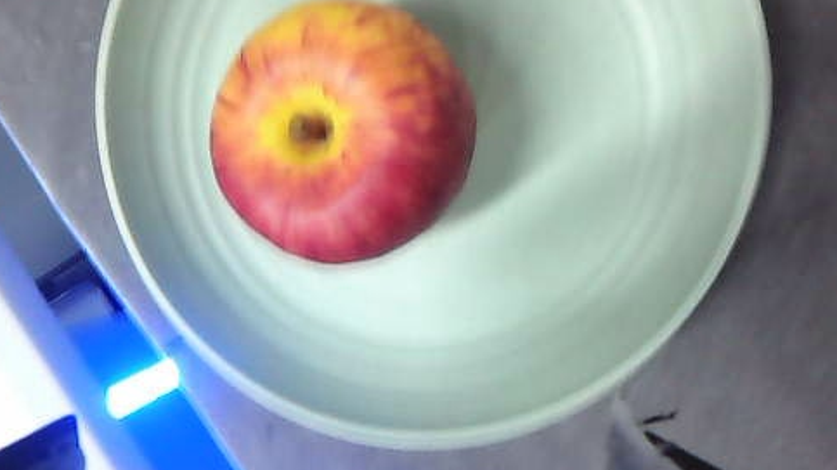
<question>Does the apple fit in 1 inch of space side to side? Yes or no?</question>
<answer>no</answer>
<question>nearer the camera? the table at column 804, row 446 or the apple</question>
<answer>the apple</answer>
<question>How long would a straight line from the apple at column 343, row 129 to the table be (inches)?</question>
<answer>7.3 inches</answer>
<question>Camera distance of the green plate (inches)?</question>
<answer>9.8 inches</answer>
